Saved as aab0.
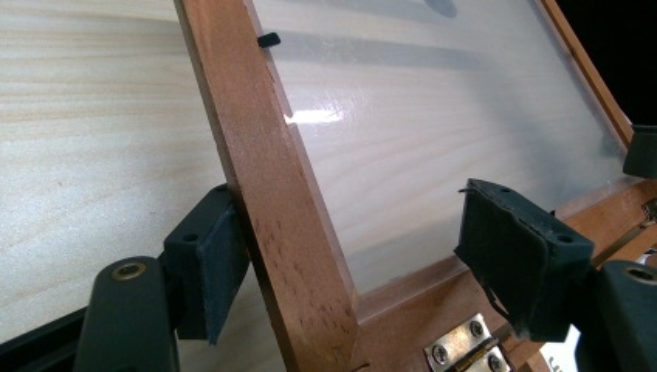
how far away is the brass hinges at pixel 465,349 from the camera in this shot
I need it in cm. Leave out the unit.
7.7
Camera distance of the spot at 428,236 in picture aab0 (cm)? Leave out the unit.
16.9
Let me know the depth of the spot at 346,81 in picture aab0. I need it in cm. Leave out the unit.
19.8
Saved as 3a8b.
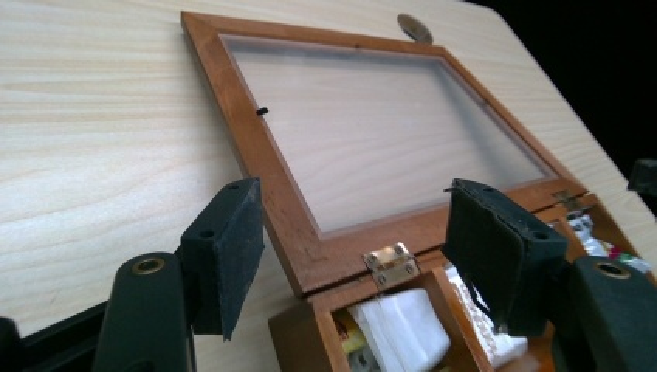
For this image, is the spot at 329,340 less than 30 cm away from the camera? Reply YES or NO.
YES.
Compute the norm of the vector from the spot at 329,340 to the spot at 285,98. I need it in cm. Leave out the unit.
16.8
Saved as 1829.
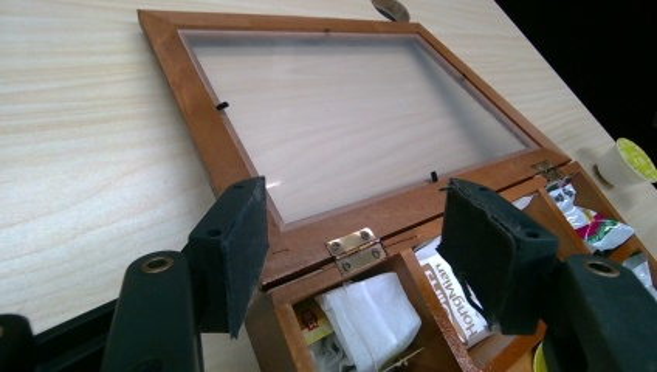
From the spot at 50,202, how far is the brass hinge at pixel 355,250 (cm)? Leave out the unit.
13.9
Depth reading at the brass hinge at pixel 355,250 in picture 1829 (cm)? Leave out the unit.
14.2
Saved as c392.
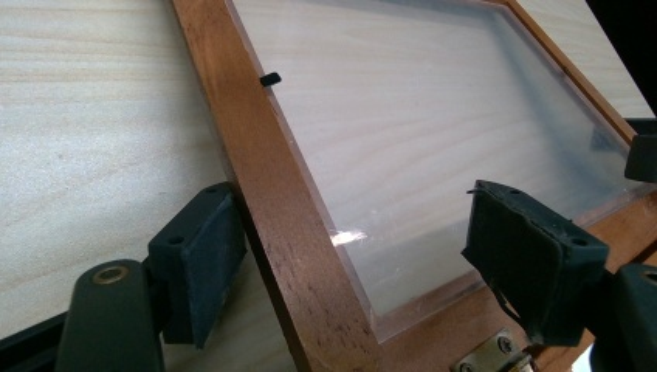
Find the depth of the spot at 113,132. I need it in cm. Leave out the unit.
10.6
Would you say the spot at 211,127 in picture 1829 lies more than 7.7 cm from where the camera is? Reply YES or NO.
YES.
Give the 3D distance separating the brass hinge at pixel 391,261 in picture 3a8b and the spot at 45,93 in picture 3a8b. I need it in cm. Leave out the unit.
18.4
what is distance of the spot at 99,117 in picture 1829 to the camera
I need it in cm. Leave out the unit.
17.9
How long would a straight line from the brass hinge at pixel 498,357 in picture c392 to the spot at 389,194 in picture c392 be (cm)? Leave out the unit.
8.0
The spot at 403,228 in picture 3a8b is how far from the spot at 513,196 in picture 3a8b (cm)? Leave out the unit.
10.1
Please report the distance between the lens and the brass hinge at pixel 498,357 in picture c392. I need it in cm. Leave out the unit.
8.4
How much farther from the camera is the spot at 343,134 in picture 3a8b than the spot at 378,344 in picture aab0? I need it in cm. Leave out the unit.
17.4
